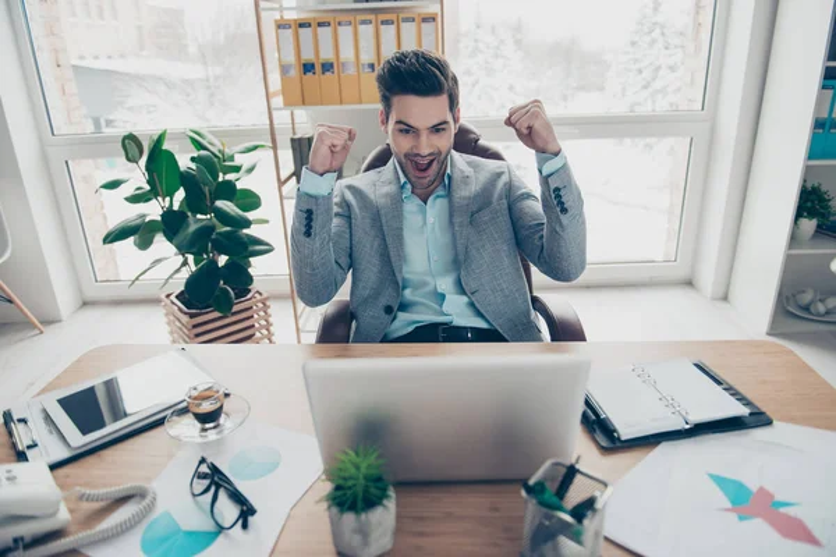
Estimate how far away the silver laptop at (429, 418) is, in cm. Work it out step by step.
Opposite edges: (312, 420), (581, 414)
Real size across the view: about 36.5 cm
Size in the image = sqrt((581 - 312)^2 + (420 - 414)^2) = 269 px
Focal length: about 580 px
Depth = focal length * real size / size in the image = 580 * 36.5 / 269 = 78.7 cm
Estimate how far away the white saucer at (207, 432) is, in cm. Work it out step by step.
Opposite edges: (168, 434), (249, 404)
Real size across the view: about 15.2 cm
Size in the image = sqrt((249 - 168)^2 + (434 - 404)^2) = 86 px
Depth = focal length * real size / size in the image = 580 * 15.2 / 86 = 102.5 cm
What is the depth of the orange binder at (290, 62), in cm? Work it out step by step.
Opposite edges: (284, 18), (293, 106)
Real size across the view: about 37.3 cm
Size in the image = sqrt((293 - 284)^2 + (106 - 18)^2) = 88 px
Depth = focal length * real size / size in the image = 580 * 37.3 / 88 = 245.8 cm
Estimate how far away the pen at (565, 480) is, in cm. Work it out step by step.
Opposite edges: (580, 454), (558, 497)
Real size across the view: about 6.1 cm
Size in the image = sqrt((580 - 558)^2 + (497 - 454)^2) = 48 px
Depth = focal length * real size / size in the image = 580 * 6.1 / 48 = 73.7 cm
